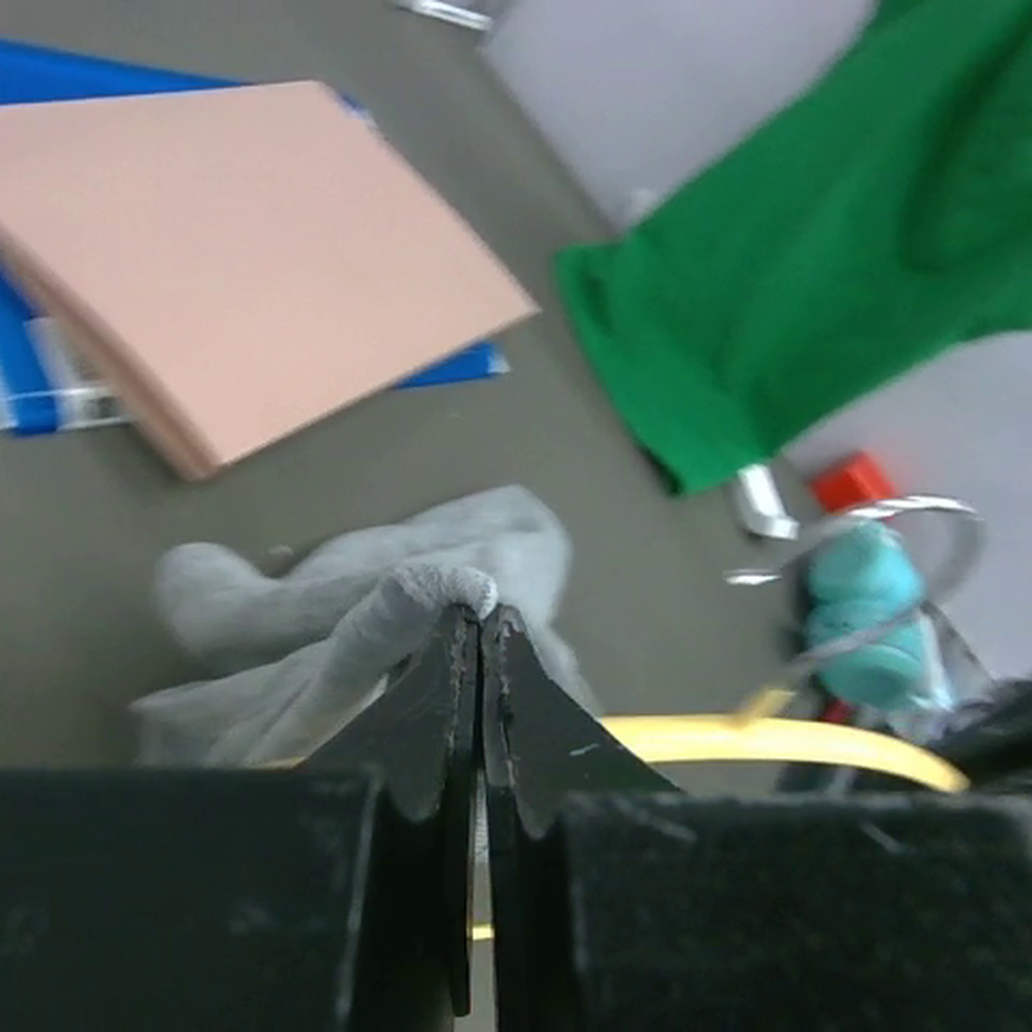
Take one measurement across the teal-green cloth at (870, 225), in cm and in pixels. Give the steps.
Real span: about 19.6 cm
Opposite edges: (783, 113), (960, 340)
Span in the image = sqrt((960 - 783)^2 + (340 - 113)^2) = 288 px
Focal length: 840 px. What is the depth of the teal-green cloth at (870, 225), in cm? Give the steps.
Distance = focal length * real span / span in the image = 840 * 19.6 / 288 = 57.2 cm
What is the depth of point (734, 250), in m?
0.629
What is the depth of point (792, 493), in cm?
76.7
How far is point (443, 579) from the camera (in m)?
0.156
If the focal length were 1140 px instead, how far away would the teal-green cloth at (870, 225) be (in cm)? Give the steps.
Distance = focal length * real span / span in the image = 1140 * 19.6 / 288 = 77.6 cm
